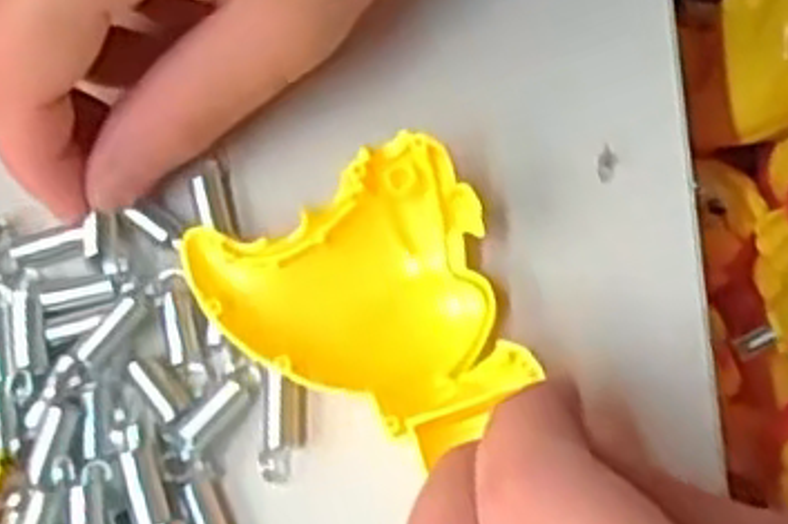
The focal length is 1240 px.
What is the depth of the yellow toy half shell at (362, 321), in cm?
25.4
